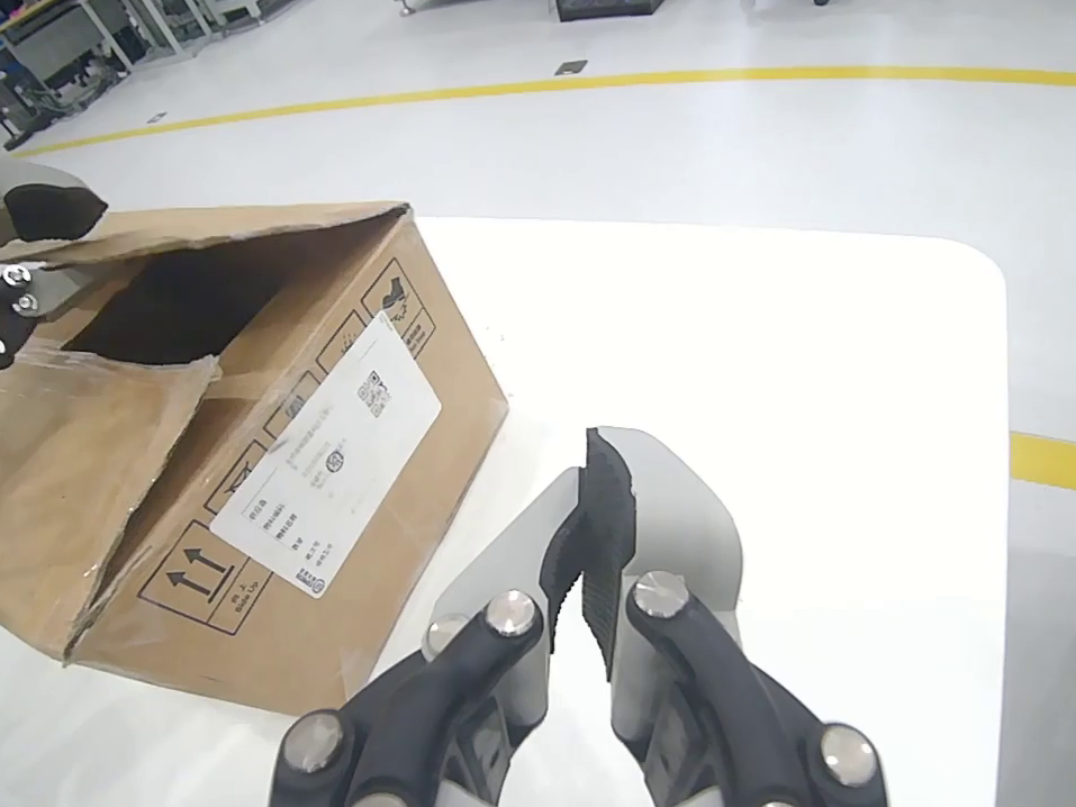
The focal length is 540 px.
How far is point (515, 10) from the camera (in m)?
2.71
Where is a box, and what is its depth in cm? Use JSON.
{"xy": [215, 473], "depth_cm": 21.0}
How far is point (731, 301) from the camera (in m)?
0.42
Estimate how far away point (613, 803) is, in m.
0.26
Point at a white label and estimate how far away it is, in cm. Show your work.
Position in the image: (310, 498)
Edges: (261, 563), (417, 366)
Apparent span = sqrt((417 - 261)^2 + (563 - 366)^2) = 251 px
Actual span: about 12.5 cm
Distance from the camera = focal length * actual span / apparent span = 540 * 12.5 / 251 = 26.9 cm
